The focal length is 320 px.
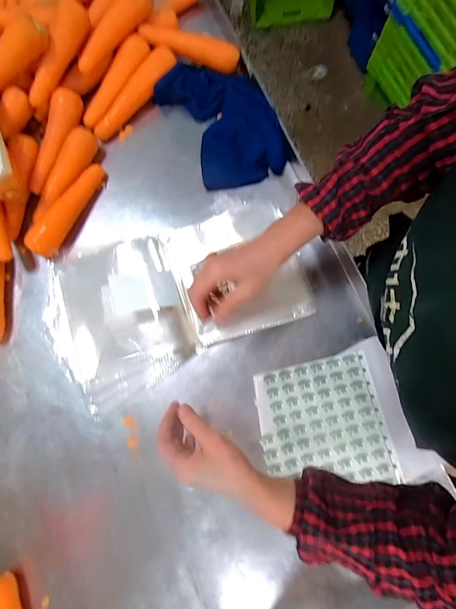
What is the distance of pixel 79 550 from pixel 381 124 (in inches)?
27.30

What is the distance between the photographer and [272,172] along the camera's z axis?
58.8 centimetres

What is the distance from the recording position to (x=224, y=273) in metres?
0.377

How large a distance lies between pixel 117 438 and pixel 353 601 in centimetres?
41.4

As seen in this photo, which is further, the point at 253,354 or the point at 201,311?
the point at 253,354

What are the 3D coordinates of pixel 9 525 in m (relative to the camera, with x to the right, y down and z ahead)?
(-0.332, 0.334, 0.485)

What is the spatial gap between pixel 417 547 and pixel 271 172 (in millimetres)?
560

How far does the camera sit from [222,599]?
464 mm

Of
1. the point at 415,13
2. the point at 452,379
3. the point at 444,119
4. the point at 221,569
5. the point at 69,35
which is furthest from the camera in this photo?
the point at 415,13

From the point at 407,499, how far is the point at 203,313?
0.302 meters

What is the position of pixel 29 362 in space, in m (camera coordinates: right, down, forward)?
(-0.332, 0.096, 0.536)

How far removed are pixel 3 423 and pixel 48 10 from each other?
683 millimetres

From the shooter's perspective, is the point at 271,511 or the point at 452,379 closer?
the point at 452,379

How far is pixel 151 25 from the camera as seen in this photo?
0.594 meters

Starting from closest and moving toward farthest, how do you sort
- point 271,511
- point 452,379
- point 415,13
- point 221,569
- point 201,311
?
point 452,379 → point 271,511 → point 201,311 → point 221,569 → point 415,13

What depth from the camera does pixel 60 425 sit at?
0.512 metres

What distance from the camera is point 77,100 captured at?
579mm

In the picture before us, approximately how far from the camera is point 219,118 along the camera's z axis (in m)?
0.604

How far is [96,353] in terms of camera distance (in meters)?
0.523

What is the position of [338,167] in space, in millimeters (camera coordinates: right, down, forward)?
(121, -150, 352)

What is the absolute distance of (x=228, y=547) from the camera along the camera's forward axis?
48.3 cm

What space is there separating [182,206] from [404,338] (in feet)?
1.396

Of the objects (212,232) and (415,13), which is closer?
(212,232)
